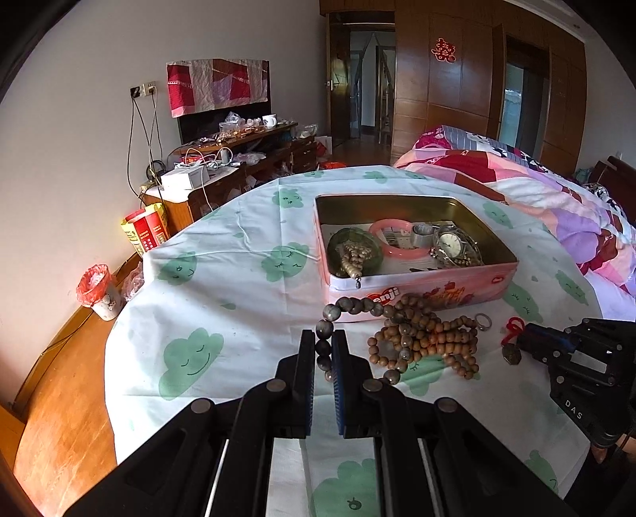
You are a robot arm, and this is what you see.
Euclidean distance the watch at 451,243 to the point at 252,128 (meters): 1.453
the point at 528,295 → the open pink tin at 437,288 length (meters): 0.144
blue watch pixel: Not in view.
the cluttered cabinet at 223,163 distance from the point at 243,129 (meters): 0.291
